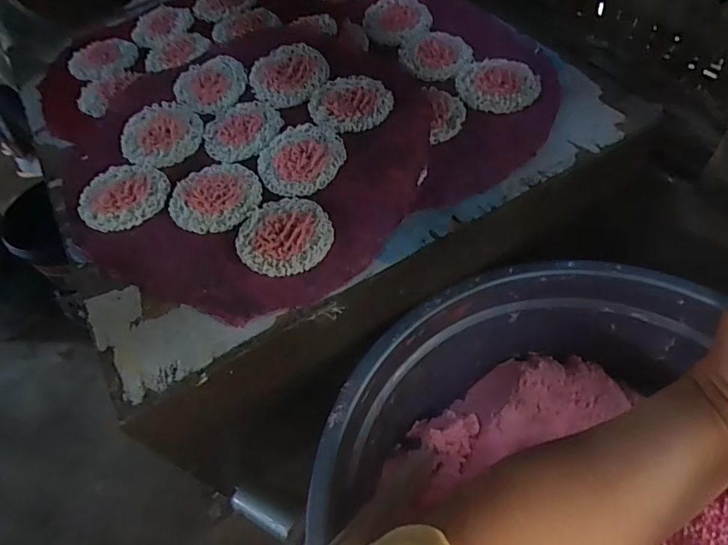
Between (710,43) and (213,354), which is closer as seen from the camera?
(213,354)

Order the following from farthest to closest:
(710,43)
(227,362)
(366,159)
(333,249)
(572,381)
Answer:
(710,43) > (572,381) > (366,159) > (333,249) > (227,362)

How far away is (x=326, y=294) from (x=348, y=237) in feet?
0.177

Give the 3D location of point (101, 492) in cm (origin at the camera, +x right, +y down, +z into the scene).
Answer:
(-71.4, 60.0, 136.8)

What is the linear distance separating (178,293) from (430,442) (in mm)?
260

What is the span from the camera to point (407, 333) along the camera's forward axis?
0.434 m

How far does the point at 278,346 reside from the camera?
380mm

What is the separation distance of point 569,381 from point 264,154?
369 mm

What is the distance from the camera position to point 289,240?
40.8 cm

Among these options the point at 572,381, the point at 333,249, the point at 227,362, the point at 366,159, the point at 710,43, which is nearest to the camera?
the point at 227,362

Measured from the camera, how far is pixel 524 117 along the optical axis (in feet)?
1.556

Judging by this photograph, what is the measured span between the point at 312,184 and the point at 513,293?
0.689ft

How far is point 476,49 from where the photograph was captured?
0.542 metres

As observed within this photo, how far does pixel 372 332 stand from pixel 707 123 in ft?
1.501

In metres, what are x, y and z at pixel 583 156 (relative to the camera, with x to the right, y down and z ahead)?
(0.193, -0.102, 0.443)

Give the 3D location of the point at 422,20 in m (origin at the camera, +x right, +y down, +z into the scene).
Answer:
(0.068, -0.290, 0.579)

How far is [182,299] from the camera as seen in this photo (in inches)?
15.46

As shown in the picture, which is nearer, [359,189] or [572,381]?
[359,189]

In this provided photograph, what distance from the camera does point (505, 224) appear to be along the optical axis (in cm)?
42.9

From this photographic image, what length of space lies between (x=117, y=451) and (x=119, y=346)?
1193 millimetres

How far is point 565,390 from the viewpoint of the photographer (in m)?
0.495

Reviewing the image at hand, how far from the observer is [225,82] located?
527 millimetres

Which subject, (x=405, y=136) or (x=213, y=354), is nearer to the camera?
(x=213, y=354)
